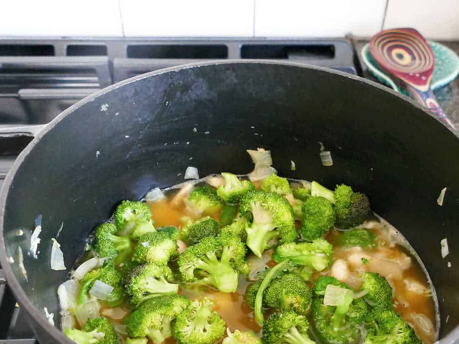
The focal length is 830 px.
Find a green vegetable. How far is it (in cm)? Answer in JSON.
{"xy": [214, 262], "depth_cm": 55.7}
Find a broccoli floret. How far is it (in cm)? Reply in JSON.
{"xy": [337, 315], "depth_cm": 52.8}
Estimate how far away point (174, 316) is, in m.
0.527
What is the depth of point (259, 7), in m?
0.695
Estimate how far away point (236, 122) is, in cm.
59.7
